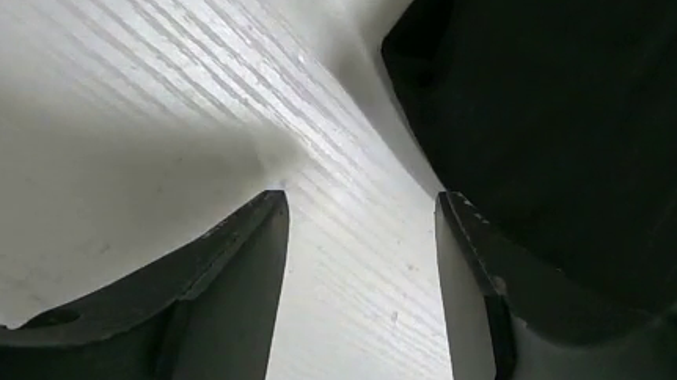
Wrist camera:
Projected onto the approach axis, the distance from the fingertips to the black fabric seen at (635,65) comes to 10.5 centimetres.
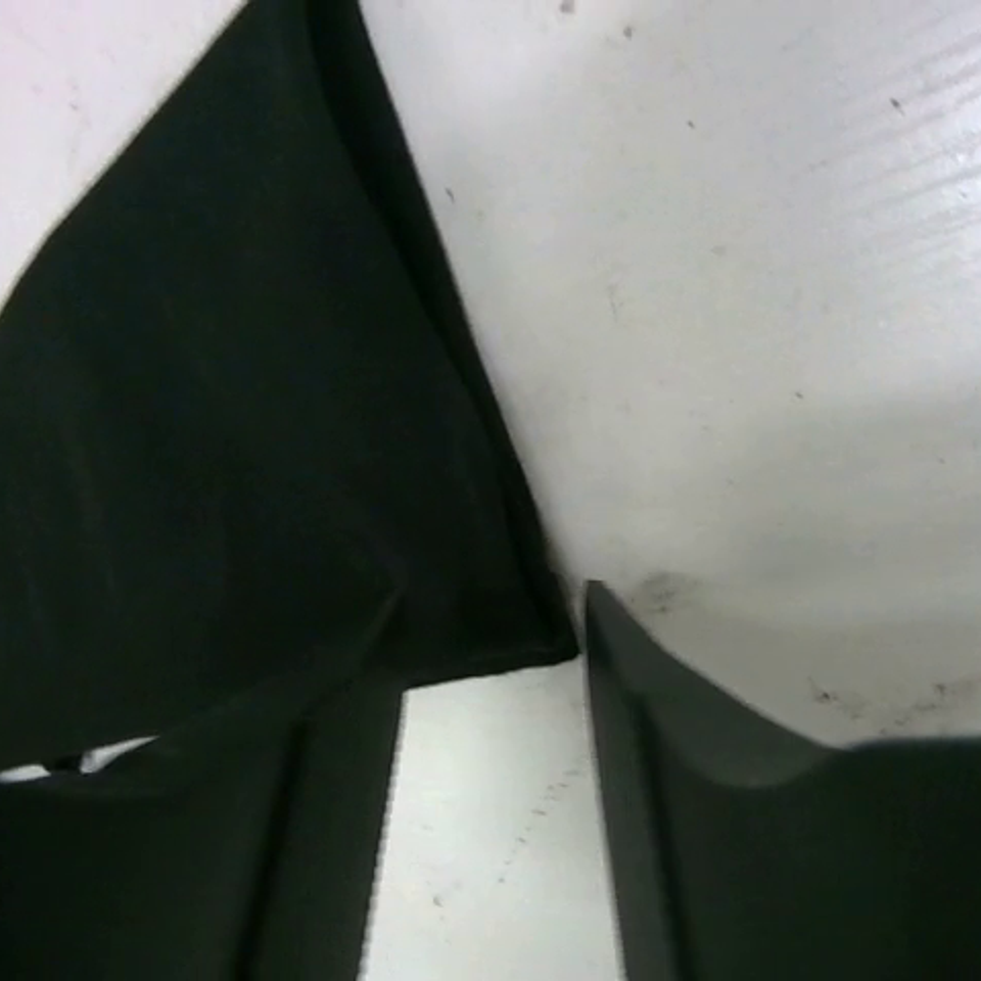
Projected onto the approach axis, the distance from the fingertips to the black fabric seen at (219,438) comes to 8.6 centimetres.
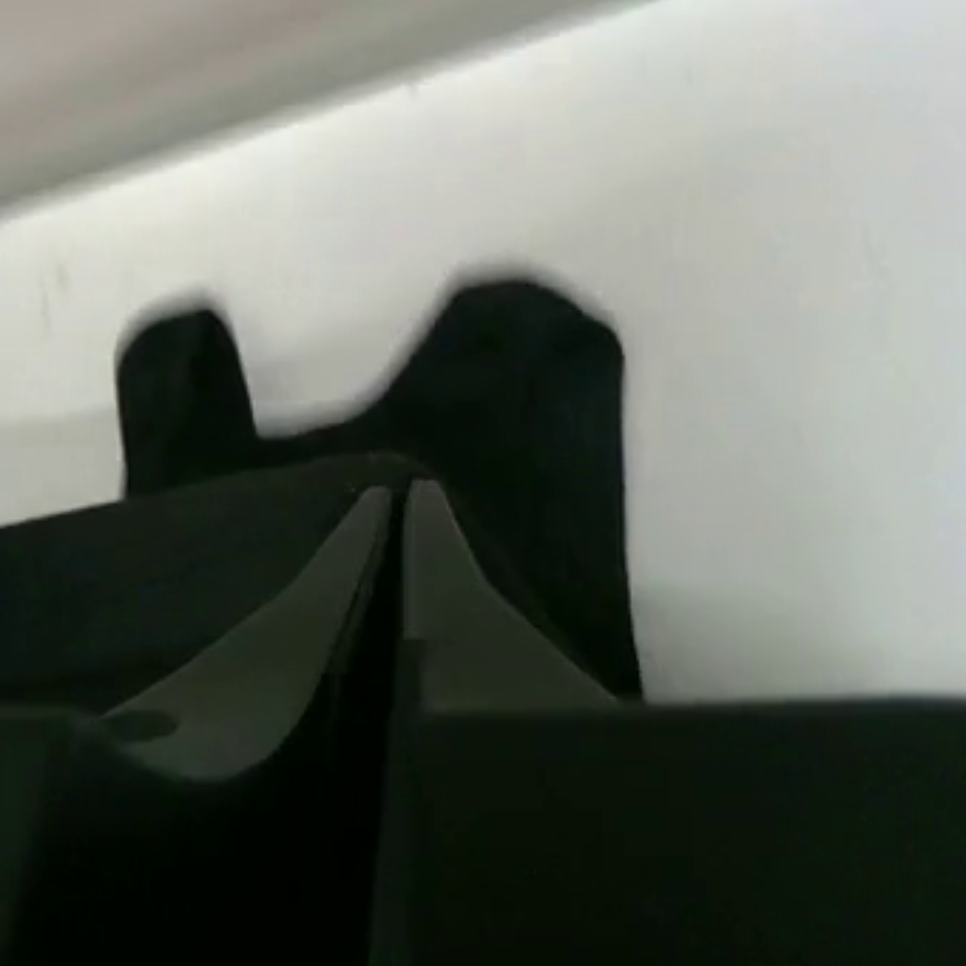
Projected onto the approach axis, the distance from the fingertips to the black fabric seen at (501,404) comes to 15.9 centimetres.
